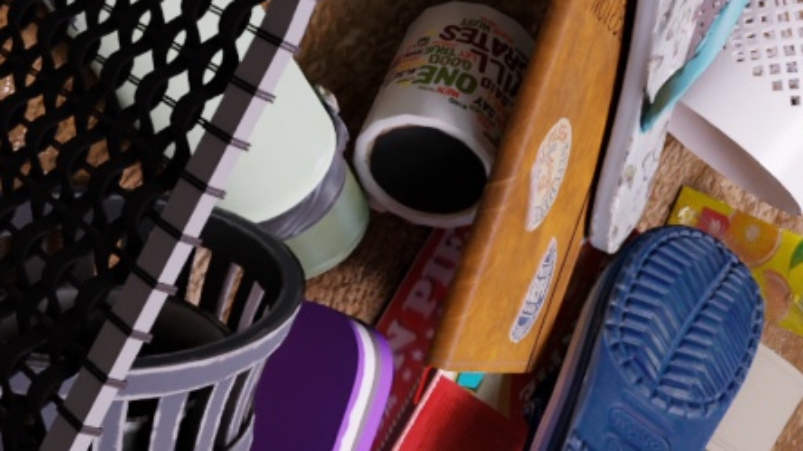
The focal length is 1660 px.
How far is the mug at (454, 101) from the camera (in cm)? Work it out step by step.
Edges: (485, 5), (402, 219)
Actual size ≈ 11.7 cm
Size in pixels = √((485 − 402)² + (219 − 5)²) = 230 px
Distance from the camera = focal length × actual size ÷ size in pixels = 1660 × 11.7 ÷ 230 = 84.4 cm
